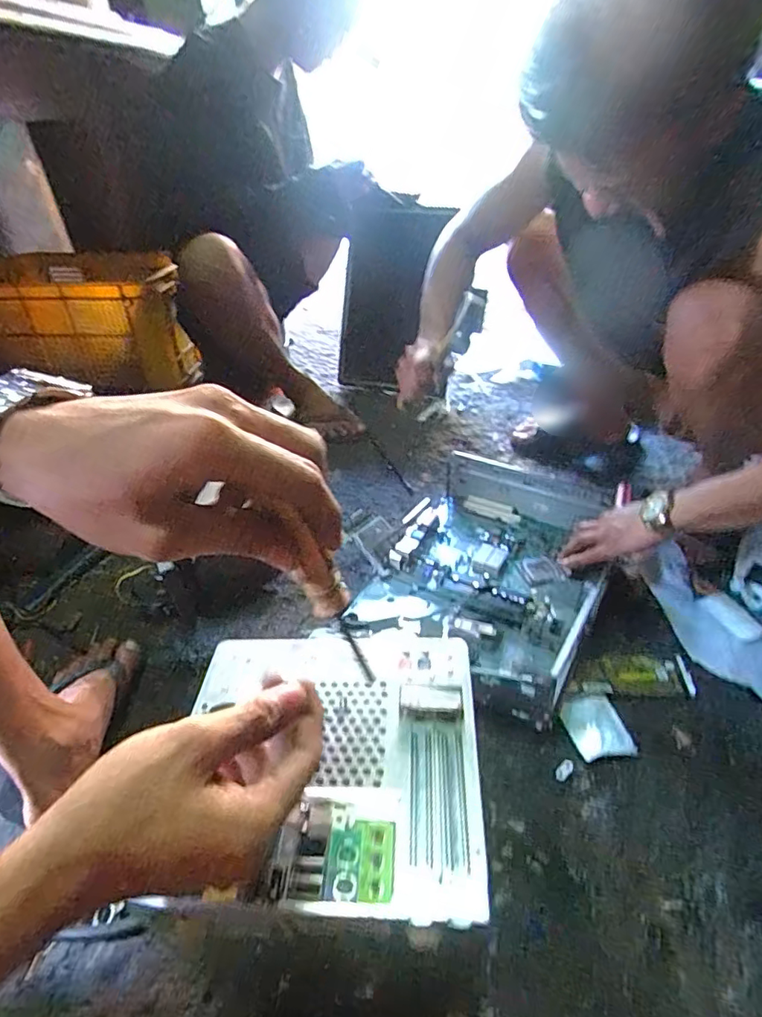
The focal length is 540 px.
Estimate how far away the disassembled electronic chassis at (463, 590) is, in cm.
81.2
